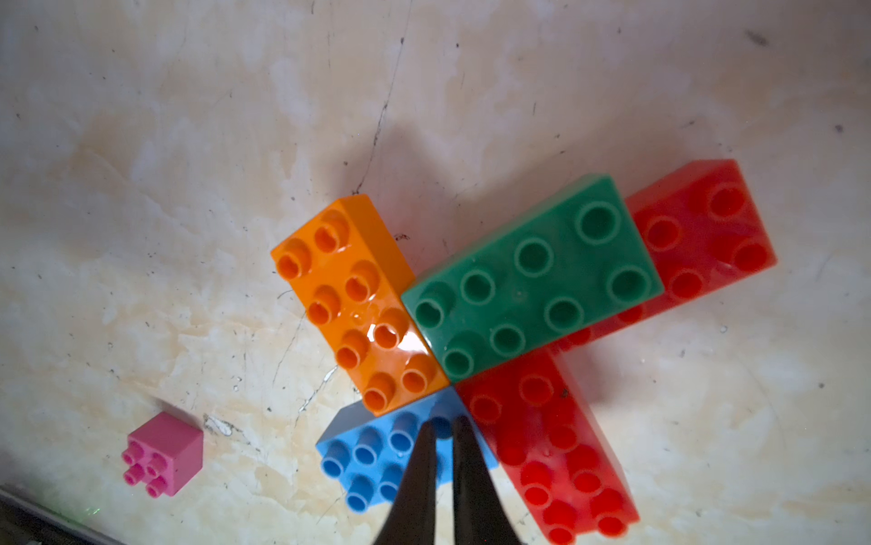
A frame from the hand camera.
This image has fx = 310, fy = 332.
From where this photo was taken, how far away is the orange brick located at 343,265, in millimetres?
Roughly 94 mm

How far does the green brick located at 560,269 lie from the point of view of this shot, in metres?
Roughly 0.079 m

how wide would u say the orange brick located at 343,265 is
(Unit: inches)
Roughly 1.3 in

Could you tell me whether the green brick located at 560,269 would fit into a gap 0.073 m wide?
Yep

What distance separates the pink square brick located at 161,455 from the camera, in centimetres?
Roughly 17.5 cm

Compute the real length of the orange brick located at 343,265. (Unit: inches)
Roughly 2.4 in

